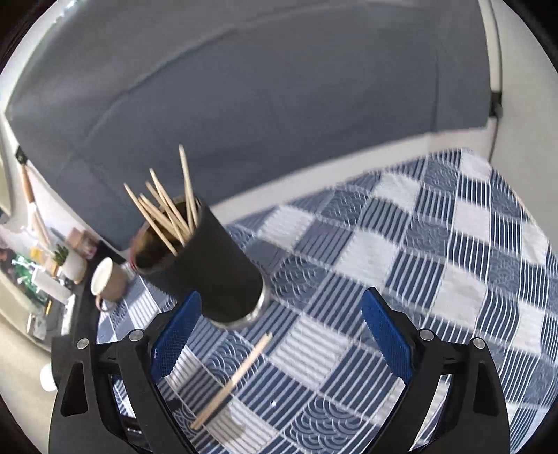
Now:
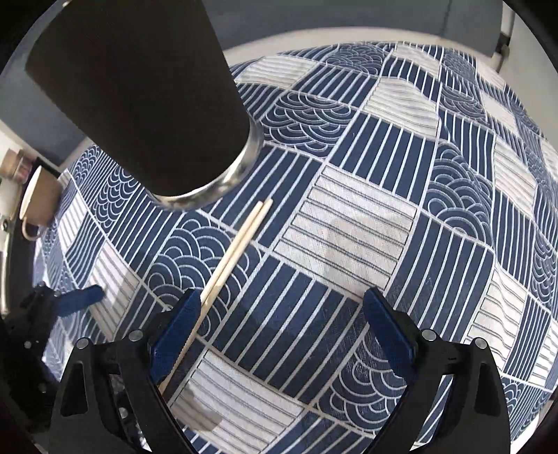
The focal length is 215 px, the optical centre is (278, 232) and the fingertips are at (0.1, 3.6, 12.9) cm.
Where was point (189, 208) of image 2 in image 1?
[230, 328]
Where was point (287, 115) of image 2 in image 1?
[285, 275]
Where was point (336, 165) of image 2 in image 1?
[308, 315]
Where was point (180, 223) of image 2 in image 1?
[225, 337]
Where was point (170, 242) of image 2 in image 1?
[220, 346]
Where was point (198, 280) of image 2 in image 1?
[233, 367]
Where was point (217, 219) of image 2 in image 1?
[244, 338]
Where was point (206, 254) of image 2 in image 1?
[238, 355]
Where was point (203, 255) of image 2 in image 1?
[236, 355]
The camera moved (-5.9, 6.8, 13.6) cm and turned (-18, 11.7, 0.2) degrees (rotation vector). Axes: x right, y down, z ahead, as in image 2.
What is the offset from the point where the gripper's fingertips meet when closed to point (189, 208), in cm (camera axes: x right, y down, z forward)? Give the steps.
In image 1: (230, 328)
Lens distortion: too large to triangulate
Estimated depth ≈ 15.3 cm
Right of the camera ≈ -6.8 cm
Down from the camera ≈ -1.8 cm
From the fingertips = (right, down, depth) - fingertips = (-6.8, -1.8, 15.3) - (0.1, 3.6, 12.9) = (-6.9, -5.4, 2.4) cm
Between the fingers? no
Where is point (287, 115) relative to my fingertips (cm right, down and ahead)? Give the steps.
In image 1: (285, 275)
Lens distortion: too large to triangulate
Estimated depth ≈ 16.7 cm
Right of the camera ≈ 0.8 cm
Down from the camera ≈ -10.2 cm
From the fingertips = (right, down, depth) - fingertips = (0.8, -10.2, 16.7) - (0.1, 3.6, 12.9) = (0.7, -13.8, 3.8) cm
Between the fingers? no
